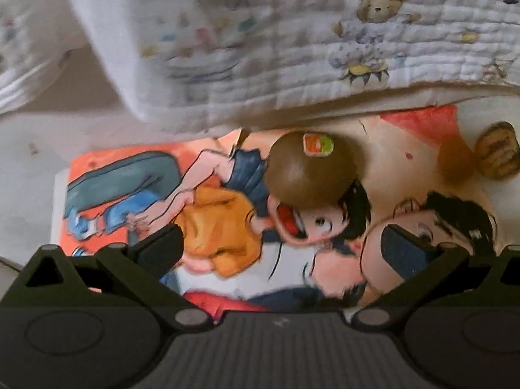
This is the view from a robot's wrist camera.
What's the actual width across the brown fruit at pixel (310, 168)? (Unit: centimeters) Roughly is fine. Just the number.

7

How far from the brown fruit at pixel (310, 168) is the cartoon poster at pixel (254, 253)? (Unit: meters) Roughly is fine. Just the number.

0.07

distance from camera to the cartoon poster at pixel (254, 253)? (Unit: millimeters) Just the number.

211

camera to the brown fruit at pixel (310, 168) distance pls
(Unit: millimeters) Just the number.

207

